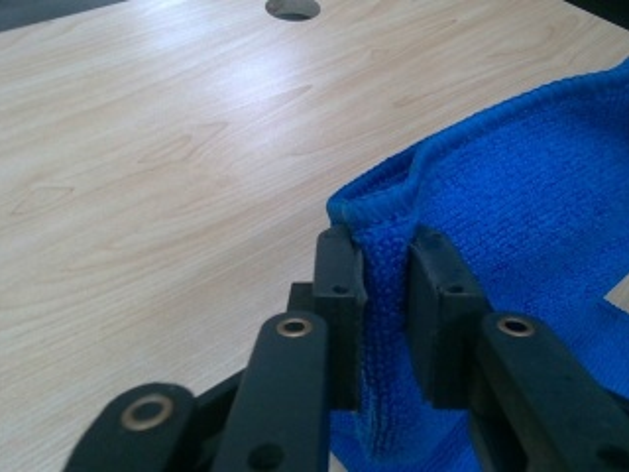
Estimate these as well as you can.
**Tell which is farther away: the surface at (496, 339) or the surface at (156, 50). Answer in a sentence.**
The surface at (156, 50) is more distant.

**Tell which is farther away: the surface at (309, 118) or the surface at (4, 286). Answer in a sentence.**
The surface at (309, 118) is more distant.

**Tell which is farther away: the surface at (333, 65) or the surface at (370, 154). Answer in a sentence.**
The surface at (333, 65) is more distant.

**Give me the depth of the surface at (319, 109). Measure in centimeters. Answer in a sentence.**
I'd say 29.9cm.

